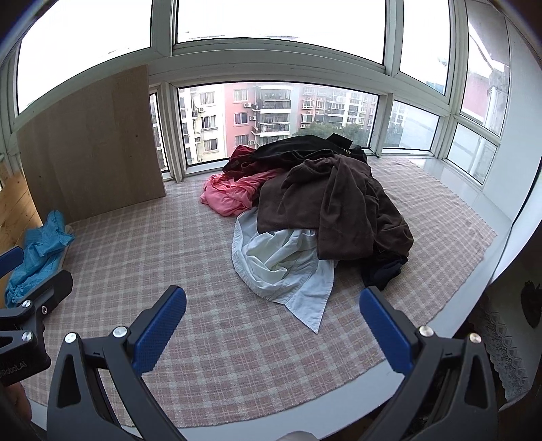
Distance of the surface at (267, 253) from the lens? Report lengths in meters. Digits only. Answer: 0.39
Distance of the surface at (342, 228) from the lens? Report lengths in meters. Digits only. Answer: 0.37
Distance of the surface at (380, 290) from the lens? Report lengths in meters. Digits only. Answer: 0.35
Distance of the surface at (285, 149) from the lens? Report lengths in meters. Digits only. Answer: 0.55
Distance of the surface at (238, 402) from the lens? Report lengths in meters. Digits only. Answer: 0.21
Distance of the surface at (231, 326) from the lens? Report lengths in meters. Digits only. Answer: 0.30
